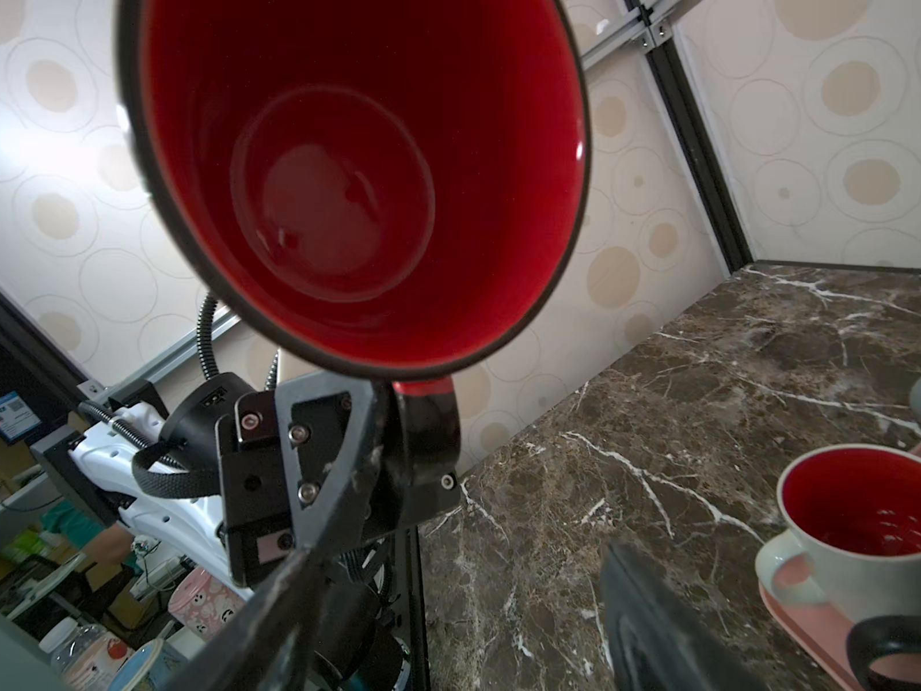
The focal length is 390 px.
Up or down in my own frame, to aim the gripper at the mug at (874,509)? down
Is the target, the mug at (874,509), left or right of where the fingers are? right
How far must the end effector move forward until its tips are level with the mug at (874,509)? around 12.7 centimetres
